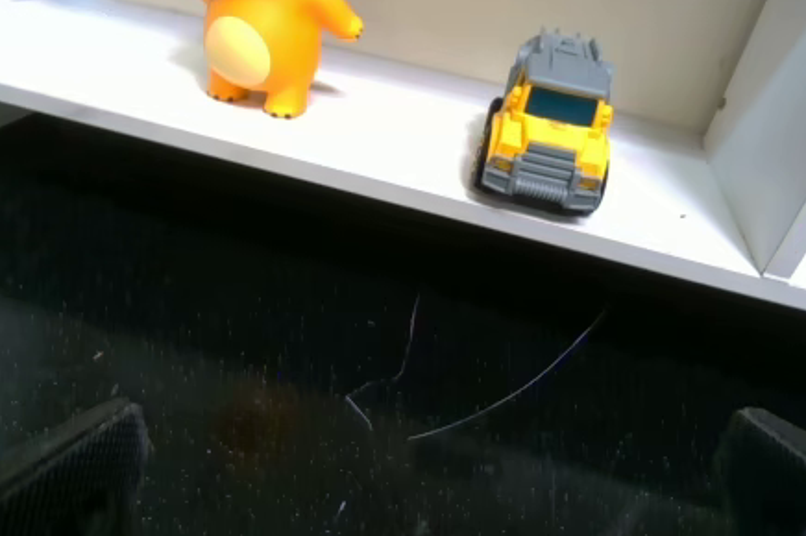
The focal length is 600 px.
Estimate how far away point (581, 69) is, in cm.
28.2
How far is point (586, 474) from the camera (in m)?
0.286
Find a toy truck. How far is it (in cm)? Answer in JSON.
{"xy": [544, 158], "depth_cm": 26.8}
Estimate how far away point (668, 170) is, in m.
0.374
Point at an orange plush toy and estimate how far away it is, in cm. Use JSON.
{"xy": [272, 0], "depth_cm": 31.0}
